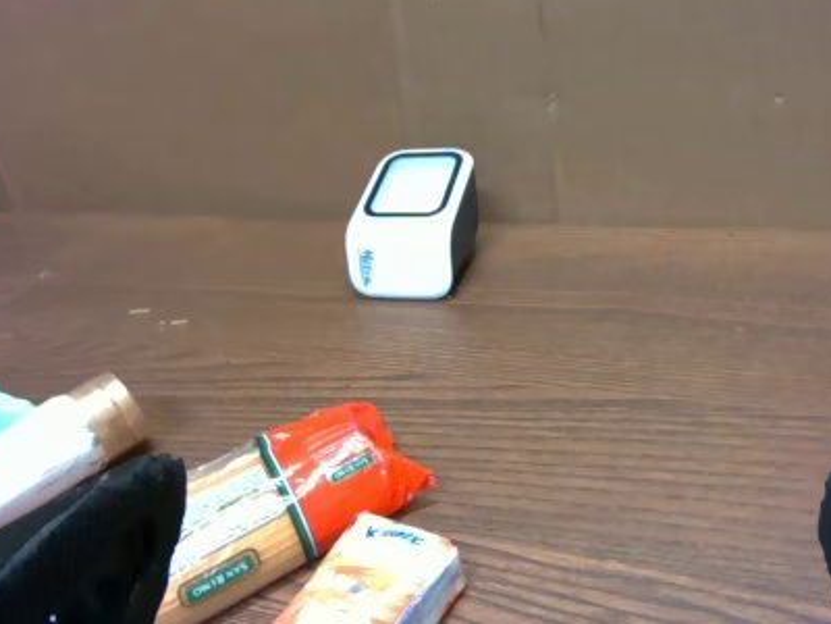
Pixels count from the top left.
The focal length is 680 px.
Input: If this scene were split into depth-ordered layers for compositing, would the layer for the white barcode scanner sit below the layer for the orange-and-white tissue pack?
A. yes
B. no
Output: A.
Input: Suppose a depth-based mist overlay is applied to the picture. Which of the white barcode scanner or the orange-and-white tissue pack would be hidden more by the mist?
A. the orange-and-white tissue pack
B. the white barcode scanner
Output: B.
